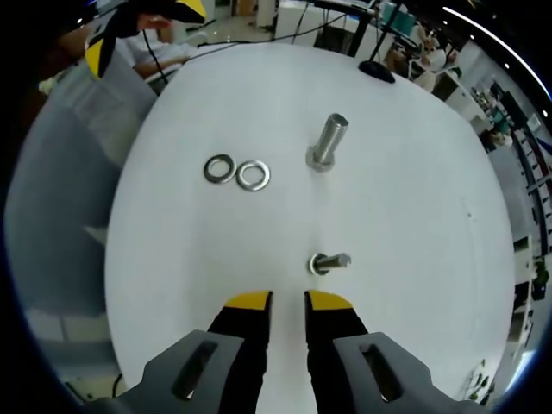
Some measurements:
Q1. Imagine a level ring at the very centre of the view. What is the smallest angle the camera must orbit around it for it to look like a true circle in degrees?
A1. Around 21 deg

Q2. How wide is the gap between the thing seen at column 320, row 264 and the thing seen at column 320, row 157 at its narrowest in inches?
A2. Around 3.4 inches

